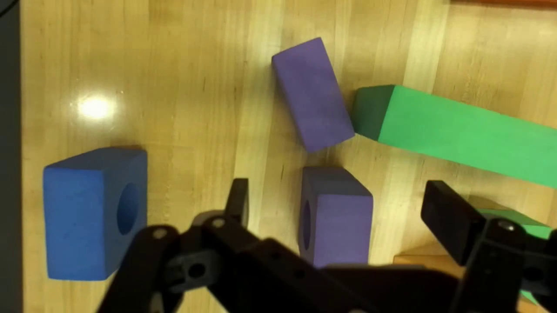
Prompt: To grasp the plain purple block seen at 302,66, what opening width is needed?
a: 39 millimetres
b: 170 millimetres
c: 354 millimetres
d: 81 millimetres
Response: a

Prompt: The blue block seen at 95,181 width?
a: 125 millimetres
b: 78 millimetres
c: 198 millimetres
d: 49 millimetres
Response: b

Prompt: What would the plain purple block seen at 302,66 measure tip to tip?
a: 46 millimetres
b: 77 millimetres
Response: b

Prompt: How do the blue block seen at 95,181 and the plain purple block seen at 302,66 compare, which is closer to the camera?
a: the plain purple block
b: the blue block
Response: b

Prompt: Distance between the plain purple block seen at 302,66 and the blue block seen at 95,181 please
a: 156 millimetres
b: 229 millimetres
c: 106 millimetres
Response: a

